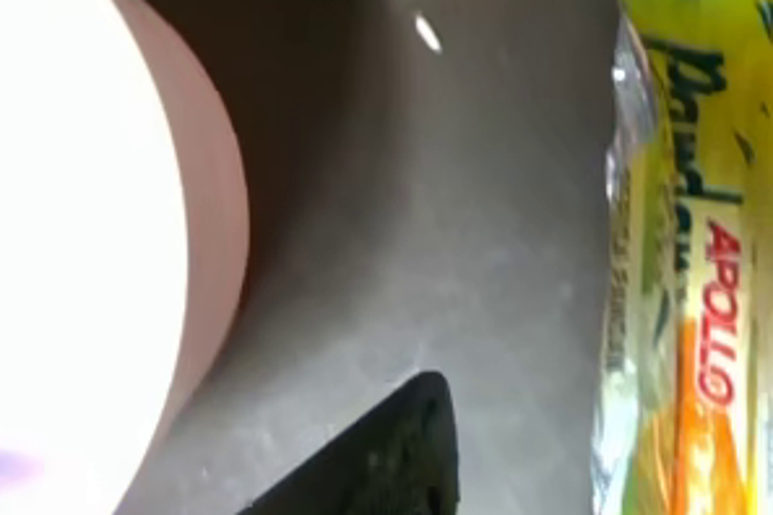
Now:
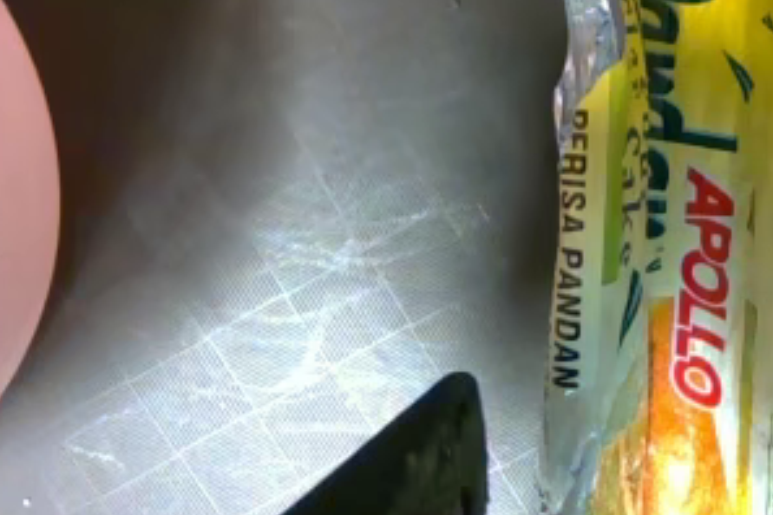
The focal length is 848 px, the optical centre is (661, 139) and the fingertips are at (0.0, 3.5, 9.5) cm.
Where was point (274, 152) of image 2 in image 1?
[399, 205]
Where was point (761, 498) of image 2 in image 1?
[765, 475]
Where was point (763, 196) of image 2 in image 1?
[762, 239]
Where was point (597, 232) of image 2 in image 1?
[636, 259]
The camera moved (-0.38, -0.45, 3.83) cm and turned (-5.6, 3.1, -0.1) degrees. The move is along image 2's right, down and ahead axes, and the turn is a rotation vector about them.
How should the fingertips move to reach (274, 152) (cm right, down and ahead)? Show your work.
Same point in image 1: (399, 205)
Lens distortion: small
Without the rotation = (399, 205) rotated by (5.6, -3.1, 0.1) degrees = (349, 122)
Disparity in x = 349 - 274 = 75 px
Pixels from centre = 349 - 661 = -312 px
Depth = (focal length · move right - pixels from centre · move ahead) / disparity = (848 · (-0.38) - (-312) · 3.83) / 75 = (-322.24 - (-1194.96)) / 75 = 872.72 / 75 = 11.6 cm
Right of the camera = (x - centre x) · depth / focal length = (274 - 661) · 11.6 / 848 = -5.3 cm
Down from the camera = (y - centre y) · depth / focal length = (152 - 139) · 11.6 / 848 = 0.2 cm
Offset = (right, down, depth) - fingertips = (-5.3, 0.2, 11.6) - (0.0, 3.5, 9.5) = (-5.3, -3.3, 2.1) cm
Is that point where the fingertips would close? no
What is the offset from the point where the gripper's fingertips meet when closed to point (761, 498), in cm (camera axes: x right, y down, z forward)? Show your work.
Same point in image 1: (765, 475)
Lens distortion: small
Without the rotation = (765, 475) rotated by (5.6, -3.1, 0.1) degrees = (716, 381)
Disparity in y = 381 - 498 = -117 px
Pixels from centre = 381 - 139 = 242 px
Depth = (focal length · move down - pixels from centre · move ahead) / disparity = (848 · (-0.45) - 242 · 3.83) / (-117) = (-381.6 - 926.86) / (-117) = -1308.46 / (-117) = 11.2 cm
Right of the camera = (x - centre x) · depth / focal length = (761 - 661) · 11.2 / 848 = 1.3 cm
Down from the camera = (y - centre y) · depth / focal length = (498 - 139) · 11.2 / 848 = 4.7 cm
Offset = (right, down, depth) - fingertips = (1.3, 4.7, 11.2) - (0.0, 3.5, 9.5) = (1.3, 1.2, 1.7) cm
Is that point where the fingertips would close? no
